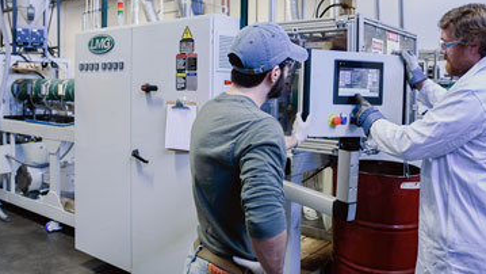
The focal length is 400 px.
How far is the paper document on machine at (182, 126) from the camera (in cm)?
196.7
